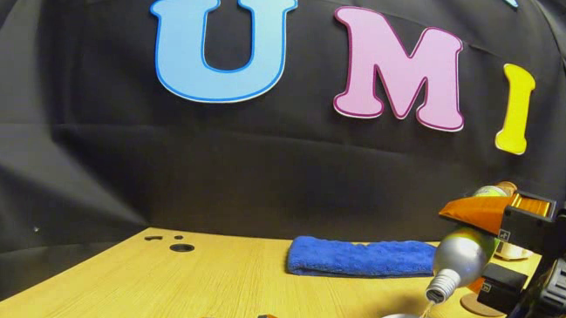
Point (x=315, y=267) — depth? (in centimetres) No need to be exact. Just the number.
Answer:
48
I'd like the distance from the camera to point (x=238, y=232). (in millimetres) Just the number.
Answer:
672
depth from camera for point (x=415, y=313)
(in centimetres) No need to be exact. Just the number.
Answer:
32
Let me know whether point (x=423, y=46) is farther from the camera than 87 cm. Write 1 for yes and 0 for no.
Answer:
0
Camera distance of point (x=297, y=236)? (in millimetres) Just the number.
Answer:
684
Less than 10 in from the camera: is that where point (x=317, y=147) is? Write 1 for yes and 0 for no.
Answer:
0
